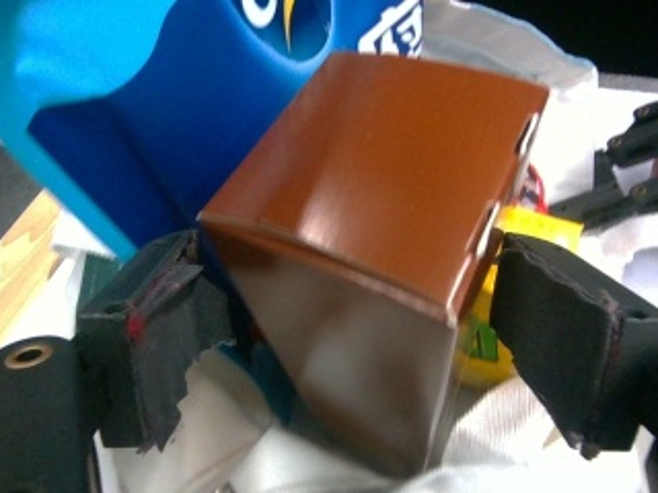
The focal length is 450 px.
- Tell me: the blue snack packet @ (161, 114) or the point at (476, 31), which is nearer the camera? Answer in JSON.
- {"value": "blue snack packet @ (161, 114)"}
